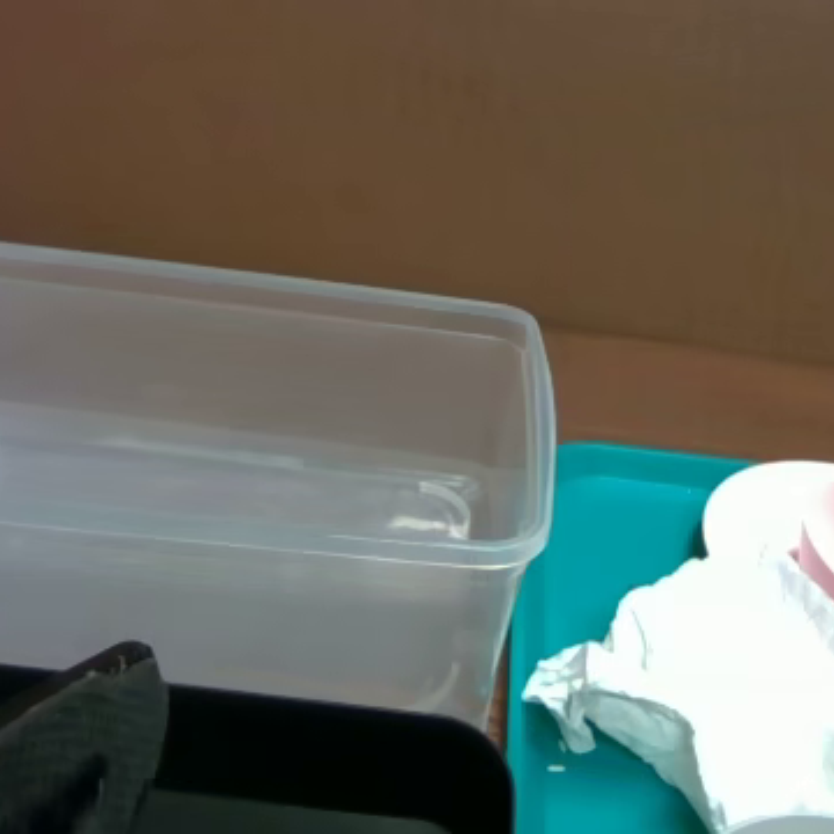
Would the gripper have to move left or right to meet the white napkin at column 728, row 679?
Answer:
Right
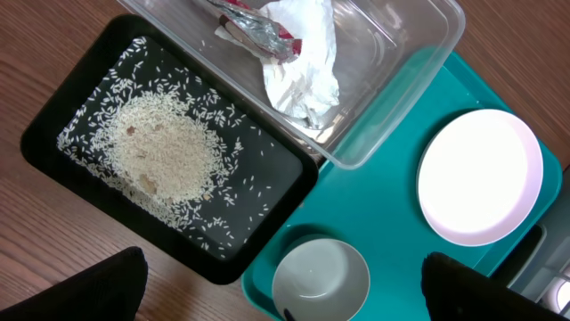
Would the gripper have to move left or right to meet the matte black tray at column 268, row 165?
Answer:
Left
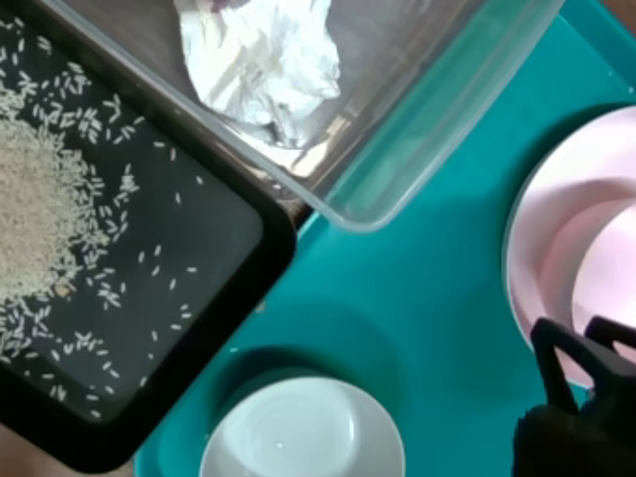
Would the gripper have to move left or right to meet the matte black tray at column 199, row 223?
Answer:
Left
